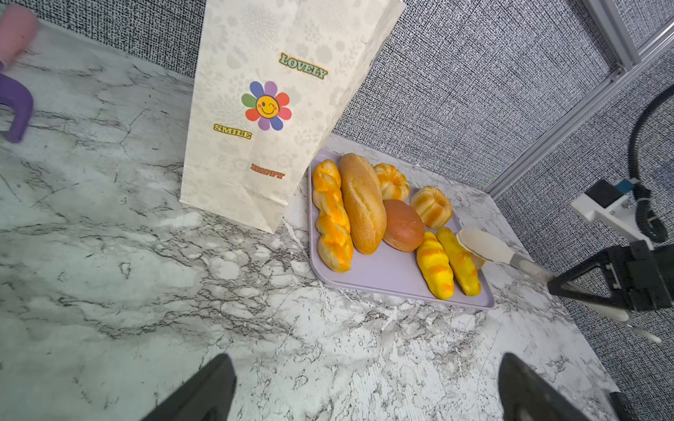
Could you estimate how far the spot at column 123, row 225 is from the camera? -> 11.2 in
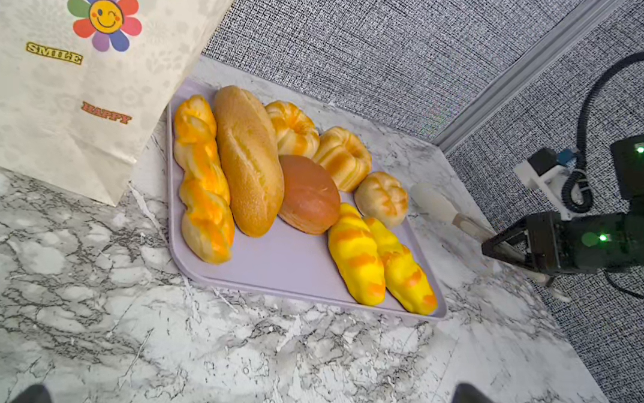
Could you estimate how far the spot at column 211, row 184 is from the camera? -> 14.7 in
